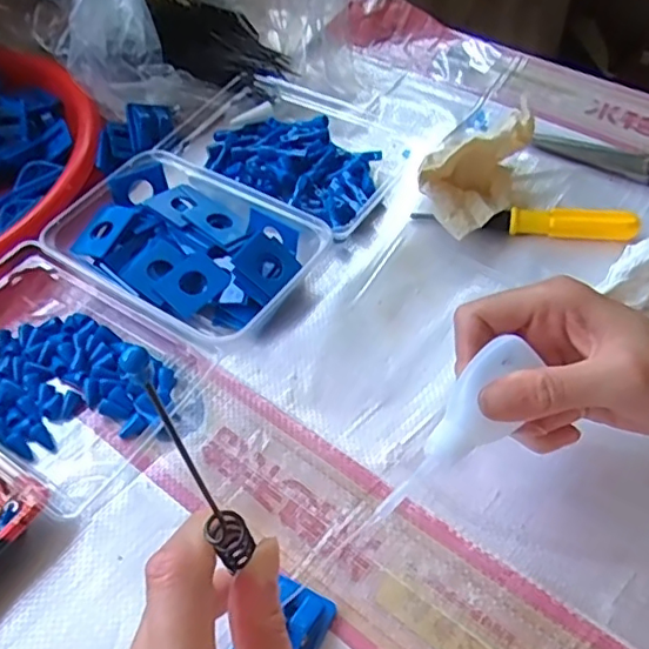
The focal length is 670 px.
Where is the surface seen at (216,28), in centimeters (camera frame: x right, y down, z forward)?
(-9.7, -26.5, 59.7)

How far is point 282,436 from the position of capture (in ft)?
1.21

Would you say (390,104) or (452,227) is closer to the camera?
(452,227)

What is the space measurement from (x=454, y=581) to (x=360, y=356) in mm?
139

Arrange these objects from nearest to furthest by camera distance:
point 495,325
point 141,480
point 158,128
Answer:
point 495,325, point 141,480, point 158,128

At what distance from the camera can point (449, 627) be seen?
300mm

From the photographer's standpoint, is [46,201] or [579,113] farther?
[579,113]

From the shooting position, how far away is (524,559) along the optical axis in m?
0.32

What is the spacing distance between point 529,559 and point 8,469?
0.28 m

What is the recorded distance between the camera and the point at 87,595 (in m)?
0.32

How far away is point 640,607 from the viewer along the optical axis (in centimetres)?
30.3

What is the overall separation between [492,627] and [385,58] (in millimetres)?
482

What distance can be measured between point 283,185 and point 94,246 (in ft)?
0.46

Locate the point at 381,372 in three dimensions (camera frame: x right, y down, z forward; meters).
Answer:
(0.034, 0.028, 0.391)

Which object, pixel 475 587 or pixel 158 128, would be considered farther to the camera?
pixel 158 128

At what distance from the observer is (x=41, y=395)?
15.45 inches

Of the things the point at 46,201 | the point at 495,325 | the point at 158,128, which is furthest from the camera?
the point at 158,128

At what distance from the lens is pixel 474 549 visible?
0.32 meters

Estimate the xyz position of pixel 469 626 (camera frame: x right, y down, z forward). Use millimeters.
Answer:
(66, 137, 302)

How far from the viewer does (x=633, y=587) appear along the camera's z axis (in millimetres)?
309

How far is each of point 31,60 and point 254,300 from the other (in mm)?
340

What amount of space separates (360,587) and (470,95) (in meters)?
0.41

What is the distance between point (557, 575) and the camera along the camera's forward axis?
31.5 centimetres
